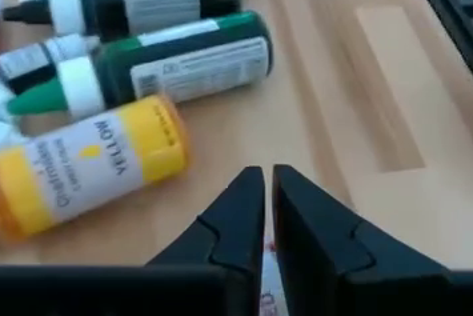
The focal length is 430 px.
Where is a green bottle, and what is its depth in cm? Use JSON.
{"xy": [205, 56], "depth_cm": 19.4}
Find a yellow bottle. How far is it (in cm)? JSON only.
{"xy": [36, 183], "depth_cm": 15.2}
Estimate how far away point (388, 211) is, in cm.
19.4
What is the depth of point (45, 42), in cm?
20.9
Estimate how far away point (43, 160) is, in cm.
15.5
